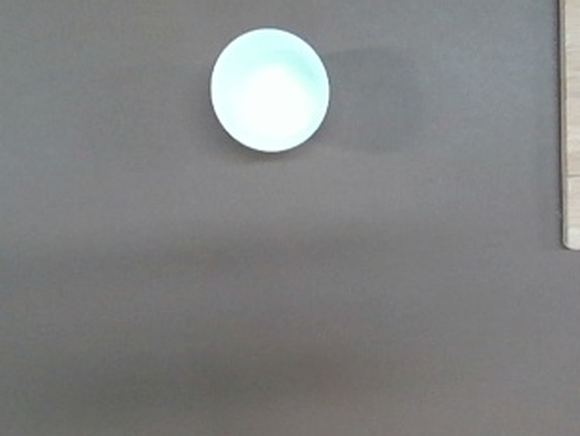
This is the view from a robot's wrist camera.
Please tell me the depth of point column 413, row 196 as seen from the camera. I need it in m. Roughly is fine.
About 0.56 meters from the camera.
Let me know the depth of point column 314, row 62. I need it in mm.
It's about 499 millimeters away.
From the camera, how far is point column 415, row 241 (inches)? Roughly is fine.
That's 22 inches.
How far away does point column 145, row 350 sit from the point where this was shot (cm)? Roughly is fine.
Roughly 60 centimeters from the viewpoint.
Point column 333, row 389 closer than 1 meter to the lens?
Yes
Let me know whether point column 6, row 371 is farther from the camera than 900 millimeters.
No
